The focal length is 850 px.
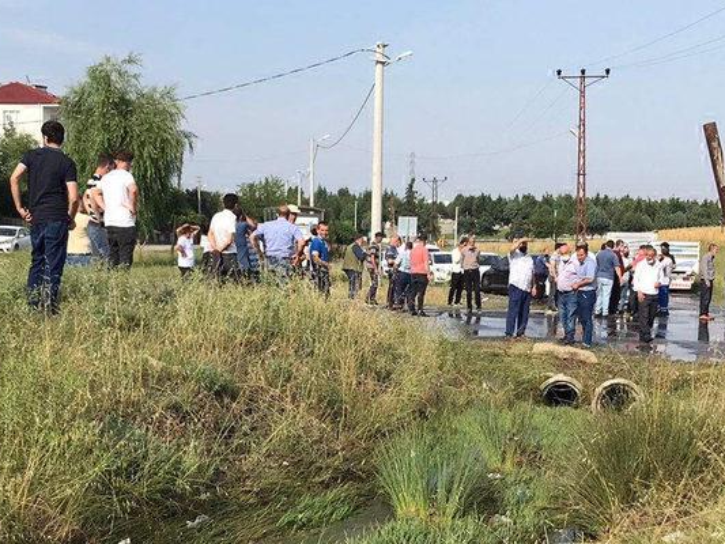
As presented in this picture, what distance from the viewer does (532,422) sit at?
7.26 metres

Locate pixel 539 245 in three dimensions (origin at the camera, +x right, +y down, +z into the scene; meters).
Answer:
(12.11, -1.82, 58.32)

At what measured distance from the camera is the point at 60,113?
35466mm

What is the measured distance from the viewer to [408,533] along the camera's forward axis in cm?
481

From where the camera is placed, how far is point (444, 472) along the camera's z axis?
208 inches

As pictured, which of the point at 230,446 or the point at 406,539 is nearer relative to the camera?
the point at 406,539

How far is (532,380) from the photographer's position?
9.36m

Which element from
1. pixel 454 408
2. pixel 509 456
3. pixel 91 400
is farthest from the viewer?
pixel 454 408

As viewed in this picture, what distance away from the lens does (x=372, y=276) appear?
21.8 metres

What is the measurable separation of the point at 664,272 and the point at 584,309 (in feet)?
20.8

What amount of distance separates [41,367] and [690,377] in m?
4.89

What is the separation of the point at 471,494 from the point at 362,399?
1.83 metres

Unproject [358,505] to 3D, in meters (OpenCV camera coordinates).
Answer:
(-0.03, 1.57, 5.73)

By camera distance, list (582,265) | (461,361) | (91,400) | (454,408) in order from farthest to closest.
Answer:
1. (582,265)
2. (461,361)
3. (454,408)
4. (91,400)

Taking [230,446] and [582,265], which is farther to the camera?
[582,265]

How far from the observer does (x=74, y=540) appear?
14.7ft

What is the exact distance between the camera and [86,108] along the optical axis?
3427 centimetres

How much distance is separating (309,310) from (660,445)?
3905 mm

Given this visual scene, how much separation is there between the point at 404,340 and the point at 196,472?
3.58m

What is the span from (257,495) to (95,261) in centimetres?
413

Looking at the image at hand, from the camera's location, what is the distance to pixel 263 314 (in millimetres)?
7843

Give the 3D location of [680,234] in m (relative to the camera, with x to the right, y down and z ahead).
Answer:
(21.31, -2.50, 56.94)

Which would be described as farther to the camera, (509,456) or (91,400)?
(509,456)
